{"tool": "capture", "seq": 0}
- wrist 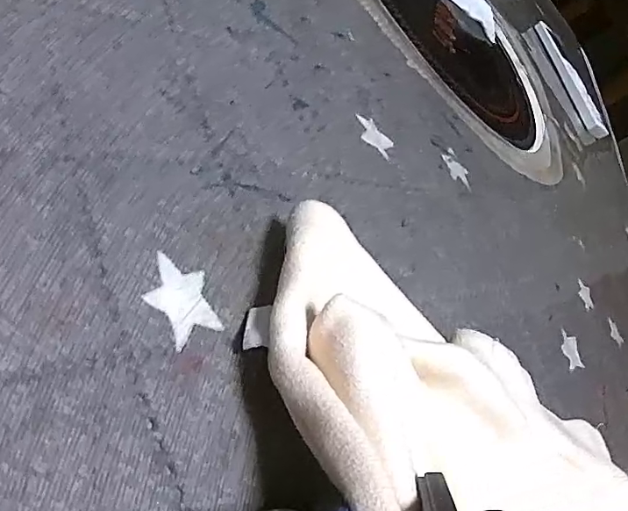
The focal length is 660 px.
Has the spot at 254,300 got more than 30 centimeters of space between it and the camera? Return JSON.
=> {"result": false}
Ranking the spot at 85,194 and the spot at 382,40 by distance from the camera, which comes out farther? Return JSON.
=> {"result": "spot at 382,40"}
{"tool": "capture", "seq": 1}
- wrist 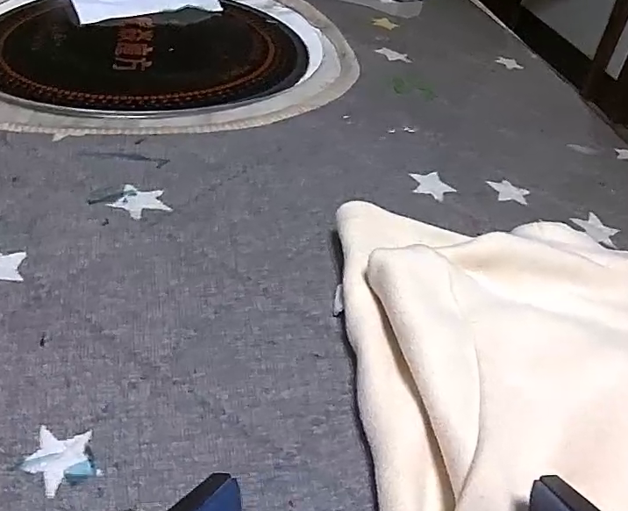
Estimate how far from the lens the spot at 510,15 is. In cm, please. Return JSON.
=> {"result_cm": 300.7}
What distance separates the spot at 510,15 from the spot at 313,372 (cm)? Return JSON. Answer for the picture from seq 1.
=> {"result_cm": 320.5}
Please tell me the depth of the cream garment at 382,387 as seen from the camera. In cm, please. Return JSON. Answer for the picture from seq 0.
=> {"result_cm": 15.7}
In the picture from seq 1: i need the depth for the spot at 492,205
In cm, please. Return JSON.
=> {"result_cm": 32.3}
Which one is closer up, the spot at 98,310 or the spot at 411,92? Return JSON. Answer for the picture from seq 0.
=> {"result": "spot at 98,310"}
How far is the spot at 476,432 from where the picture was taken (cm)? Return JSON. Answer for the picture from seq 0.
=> {"result_cm": 19.4}
